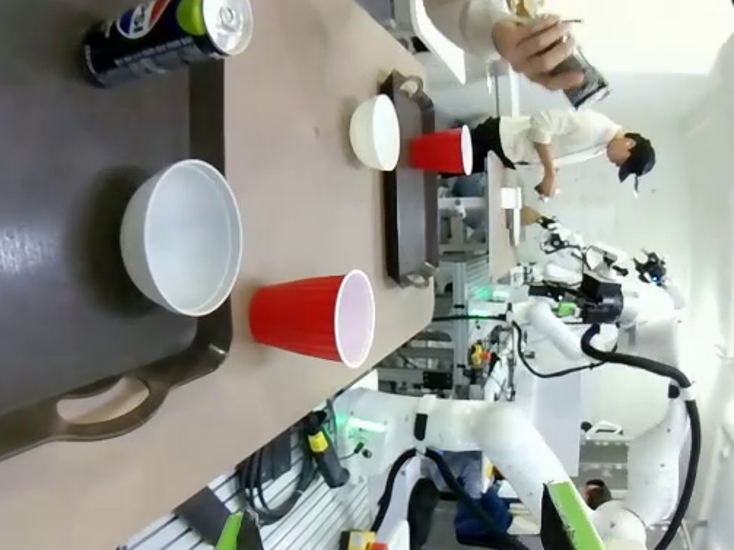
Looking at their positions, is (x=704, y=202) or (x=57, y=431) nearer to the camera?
(x=57, y=431)

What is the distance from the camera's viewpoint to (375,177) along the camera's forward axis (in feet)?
2.89

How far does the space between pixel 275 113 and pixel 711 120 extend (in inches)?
184.23

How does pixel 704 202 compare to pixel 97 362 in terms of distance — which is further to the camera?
pixel 704 202

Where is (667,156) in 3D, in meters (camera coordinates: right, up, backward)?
(2.836, 1.159, -4.387)

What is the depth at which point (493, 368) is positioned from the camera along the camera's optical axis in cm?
290.3

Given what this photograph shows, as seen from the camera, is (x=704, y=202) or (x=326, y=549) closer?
(x=326, y=549)

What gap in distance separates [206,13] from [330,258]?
0.47m

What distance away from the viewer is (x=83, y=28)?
0.31 meters

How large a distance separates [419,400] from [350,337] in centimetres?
60.1

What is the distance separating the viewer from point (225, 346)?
45.3 centimetres

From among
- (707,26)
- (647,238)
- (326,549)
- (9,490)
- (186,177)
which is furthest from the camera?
(647,238)

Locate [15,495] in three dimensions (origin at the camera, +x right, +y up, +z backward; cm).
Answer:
(-23.1, -14.0, -27.0)

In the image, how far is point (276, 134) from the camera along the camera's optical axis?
581 mm

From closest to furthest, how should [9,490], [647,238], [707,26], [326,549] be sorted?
[9,490], [326,549], [707,26], [647,238]

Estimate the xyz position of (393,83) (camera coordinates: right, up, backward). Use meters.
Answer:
(0.046, 0.339, -0.898)

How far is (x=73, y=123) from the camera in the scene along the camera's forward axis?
1.039 ft

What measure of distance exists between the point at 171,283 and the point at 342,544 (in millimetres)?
926

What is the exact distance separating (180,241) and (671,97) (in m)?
4.92

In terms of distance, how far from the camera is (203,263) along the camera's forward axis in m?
0.41

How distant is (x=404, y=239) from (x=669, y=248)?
14.731 ft

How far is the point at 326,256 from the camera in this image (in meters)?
0.71

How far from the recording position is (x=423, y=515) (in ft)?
8.06
